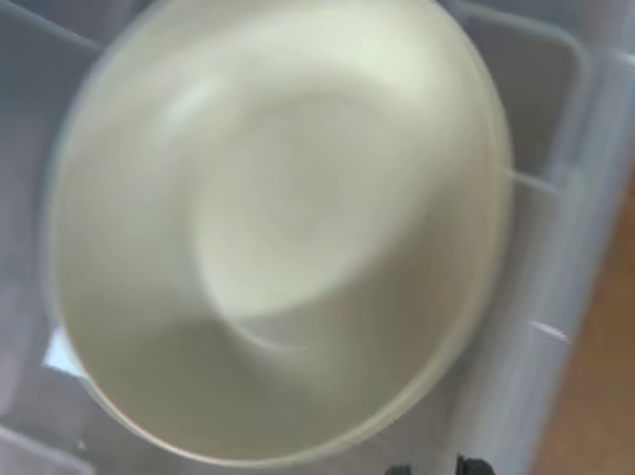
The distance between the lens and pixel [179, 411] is 287 mm.
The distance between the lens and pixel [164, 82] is 319 mm.
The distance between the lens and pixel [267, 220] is 329 mm.
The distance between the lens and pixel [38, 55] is 402 mm.
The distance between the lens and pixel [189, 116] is 331 mm.
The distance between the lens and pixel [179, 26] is 303 mm.
